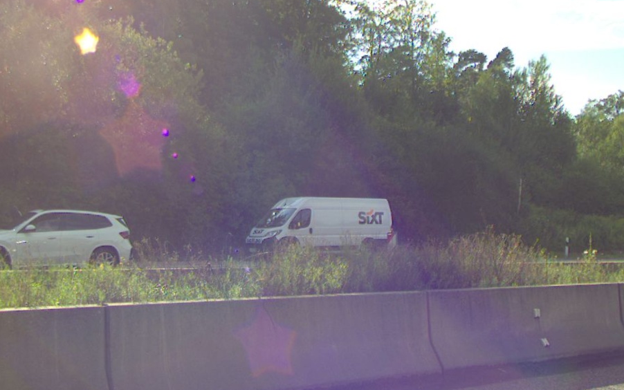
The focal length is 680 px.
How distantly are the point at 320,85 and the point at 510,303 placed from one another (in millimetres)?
27171

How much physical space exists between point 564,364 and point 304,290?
373 cm

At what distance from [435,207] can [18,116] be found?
23.6 metres

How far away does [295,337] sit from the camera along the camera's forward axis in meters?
6.21

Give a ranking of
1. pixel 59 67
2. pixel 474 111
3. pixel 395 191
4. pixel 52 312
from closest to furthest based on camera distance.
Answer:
pixel 52 312 → pixel 59 67 → pixel 395 191 → pixel 474 111

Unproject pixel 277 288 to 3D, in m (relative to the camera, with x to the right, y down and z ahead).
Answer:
(-0.34, 0.87, 6.55)

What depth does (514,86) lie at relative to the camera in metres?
75.9

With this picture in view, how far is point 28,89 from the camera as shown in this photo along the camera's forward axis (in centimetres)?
2469

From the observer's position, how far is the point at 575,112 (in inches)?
3301

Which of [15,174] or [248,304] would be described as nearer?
[248,304]

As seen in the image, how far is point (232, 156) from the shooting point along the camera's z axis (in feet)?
99.8

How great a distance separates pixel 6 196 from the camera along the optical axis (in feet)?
79.8

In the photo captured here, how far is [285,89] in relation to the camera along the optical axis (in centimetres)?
3506

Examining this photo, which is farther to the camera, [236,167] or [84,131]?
[236,167]

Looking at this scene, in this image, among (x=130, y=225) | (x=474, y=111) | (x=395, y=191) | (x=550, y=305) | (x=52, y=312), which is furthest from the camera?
(x=474, y=111)

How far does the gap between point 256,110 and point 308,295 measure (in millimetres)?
27633

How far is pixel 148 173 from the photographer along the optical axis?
29418mm

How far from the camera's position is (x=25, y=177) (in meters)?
25.3

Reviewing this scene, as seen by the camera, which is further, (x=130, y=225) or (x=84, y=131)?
(x=84, y=131)

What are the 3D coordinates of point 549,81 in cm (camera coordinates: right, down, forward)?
(2458, -1135, 7616)

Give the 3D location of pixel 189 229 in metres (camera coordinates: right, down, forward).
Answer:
(-5.38, 1.42, 29.18)

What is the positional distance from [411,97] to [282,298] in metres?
66.0

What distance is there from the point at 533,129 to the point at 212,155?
51.2 m
